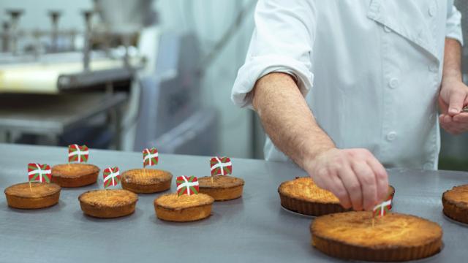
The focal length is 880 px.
Prompt: how far away is the golden brown cake near (310, 198) from the camera in this shot
Give it in metres.
Response: 1.56 m

Prompt: The length of the golden brown cake near (310, 198) is what? Give it in metres.
Response: 0.20 m

